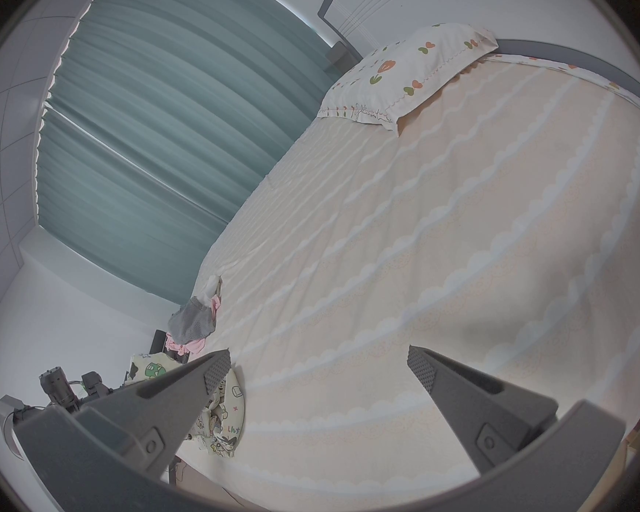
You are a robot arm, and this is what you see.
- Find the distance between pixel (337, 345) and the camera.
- 222 mm
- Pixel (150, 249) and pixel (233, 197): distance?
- 1180 mm
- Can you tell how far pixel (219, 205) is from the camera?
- 1540 mm
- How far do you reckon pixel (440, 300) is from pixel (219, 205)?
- 1777 mm
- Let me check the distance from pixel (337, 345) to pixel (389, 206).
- 203 mm
